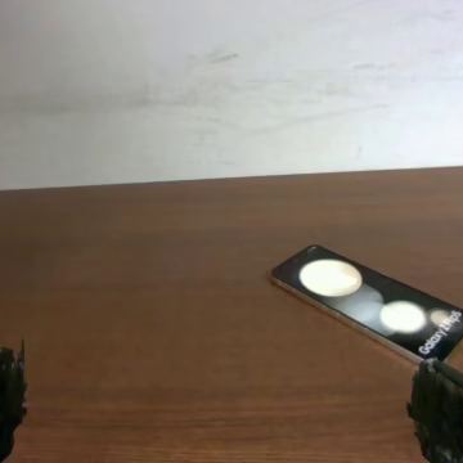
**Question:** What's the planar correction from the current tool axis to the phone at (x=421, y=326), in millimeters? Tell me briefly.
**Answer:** You'd move 157 millimetres right and 142 millimetres down.

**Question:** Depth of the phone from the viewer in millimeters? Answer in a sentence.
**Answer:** Looking through the camera, the phone is about 334 millimetres away.

